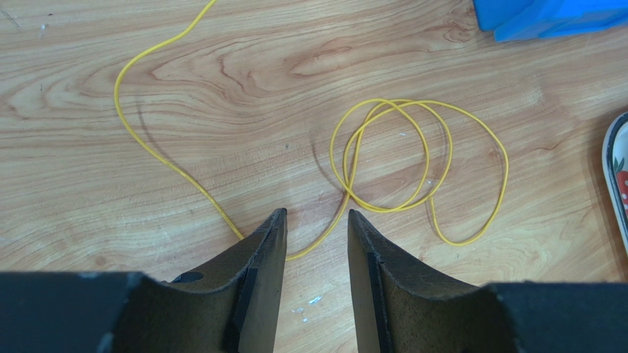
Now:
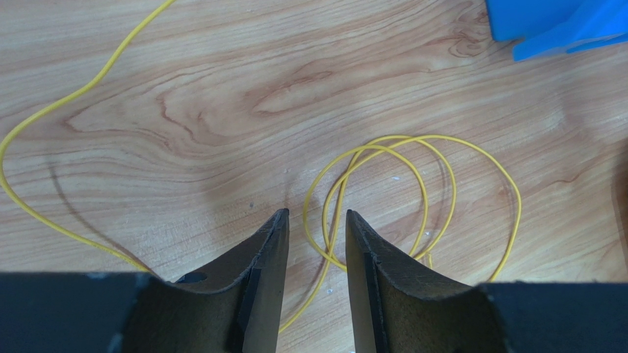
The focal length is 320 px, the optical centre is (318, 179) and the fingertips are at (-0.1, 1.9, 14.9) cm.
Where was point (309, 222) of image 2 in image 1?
[333, 163]
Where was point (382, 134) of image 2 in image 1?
[391, 97]
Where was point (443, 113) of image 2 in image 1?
[440, 85]
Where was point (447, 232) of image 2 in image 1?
[445, 183]
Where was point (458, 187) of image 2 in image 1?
[455, 146]
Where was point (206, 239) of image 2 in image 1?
[250, 171]
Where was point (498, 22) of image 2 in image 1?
[483, 14]
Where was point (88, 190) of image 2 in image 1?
[163, 125]
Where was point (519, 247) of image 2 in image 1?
[508, 202]
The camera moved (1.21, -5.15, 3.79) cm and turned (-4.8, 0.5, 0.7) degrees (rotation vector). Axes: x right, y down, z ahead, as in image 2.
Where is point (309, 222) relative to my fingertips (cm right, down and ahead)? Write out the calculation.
Same point in image 1: (333, 163)
Lens distortion: small
Without the rotation = (333, 163) rotated by (4.8, -0.5, -0.7) degrees = (330, 136)
Shift in y = 136 − 222 = -86 px
Pixels from centre = 136 − 179 = -43 px
Depth = (focal length × move down − pixels from centre × move ahead) ÷ shift = (320 × (-5.15) − (-43) × 3.79) ÷ (-86) = (-1648 − (-162.97)) ÷ (-86) = -1485.03 ÷ (-86) = 17.3 cm
Right of the camera = (x − centre x) × depth ÷ focal length = (309 − 318) × 17.3 ÷ 320 = -0.5 cm
Down from the camera = (y − centre y) × depth ÷ focal length = (222 − 179) × 17.3 ÷ 320 = 2.3 cm
Offset = (right, down, depth) − fingertips = (-0.5, 2.3, 17.3) − (-0.1, 1.9, 14.9) = (-0.4, 0.4, 2.4) cm
Between the fingers? no
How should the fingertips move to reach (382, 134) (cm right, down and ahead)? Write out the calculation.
Same point in image 1: (391, 97)
Lens distortion: small
Without the rotation = (391, 97) rotated by (4.8, -0.5, -0.7) degrees = (389, 67)
Shift in y = 67 − 134 = -67 px
Pixels from centre = 67 − 179 = -112 px
Depth = (focal length × move down − pixels from centre × move ahead) ÷ shift = (320 × (-5.15) − (-112) × 3.79) ÷ (-67) = (-1648 − (-424.48)) ÷ (-67) = -1223.52 ÷ (-67) = 18.3 cm
Right of the camera = (x − centre x) × depth ÷ focal length = (382 − 318) × 18.3 ÷ 320 = 3.7 cm
Down from the camera = (y − centre y) × depth ÷ focal length = (134 − 179) × 18.3 ÷ 320 = -2.6 cm
Offset = (right, down, depth) − fingertips = (3.7, -2.6, 18.3) − (-0.1, 1.9, 14.9) = (3.8, -4.5, 3.4) cm
Between the fingers? no
